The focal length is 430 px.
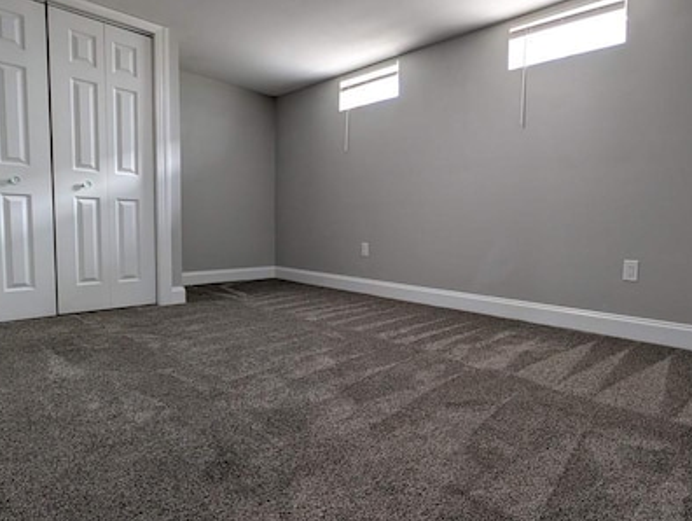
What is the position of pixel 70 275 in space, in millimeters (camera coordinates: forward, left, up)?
(3246, 1826, -97)

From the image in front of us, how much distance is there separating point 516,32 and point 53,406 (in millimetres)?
3208

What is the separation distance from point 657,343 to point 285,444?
2.13m

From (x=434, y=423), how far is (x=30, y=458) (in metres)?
1.14

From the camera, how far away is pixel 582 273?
8.30ft

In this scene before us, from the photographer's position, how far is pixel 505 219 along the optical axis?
293 centimetres

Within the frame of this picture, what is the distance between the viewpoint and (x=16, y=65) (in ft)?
9.70

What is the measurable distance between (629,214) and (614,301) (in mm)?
532

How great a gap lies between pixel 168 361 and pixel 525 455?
1650 mm

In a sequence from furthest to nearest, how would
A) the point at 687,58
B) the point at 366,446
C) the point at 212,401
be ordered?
the point at 687,58 → the point at 212,401 → the point at 366,446

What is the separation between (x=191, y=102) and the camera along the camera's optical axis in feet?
14.8

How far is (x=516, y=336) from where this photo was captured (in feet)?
8.12

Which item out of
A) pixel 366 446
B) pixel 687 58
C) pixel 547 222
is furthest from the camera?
pixel 547 222

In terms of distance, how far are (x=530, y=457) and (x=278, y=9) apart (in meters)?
3.08

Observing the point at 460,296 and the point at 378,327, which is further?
the point at 460,296

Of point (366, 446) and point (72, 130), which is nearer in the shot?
point (366, 446)

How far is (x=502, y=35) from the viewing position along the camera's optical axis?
2.87m

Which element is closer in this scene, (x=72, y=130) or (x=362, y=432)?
(x=362, y=432)

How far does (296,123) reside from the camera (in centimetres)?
479

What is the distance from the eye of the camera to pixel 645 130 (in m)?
2.21

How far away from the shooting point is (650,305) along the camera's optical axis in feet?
7.35

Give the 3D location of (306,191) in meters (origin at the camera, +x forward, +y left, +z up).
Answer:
(4.70, 0.37, 0.74)

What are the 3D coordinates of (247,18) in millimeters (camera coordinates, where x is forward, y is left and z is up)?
(3172, 668, 1726)
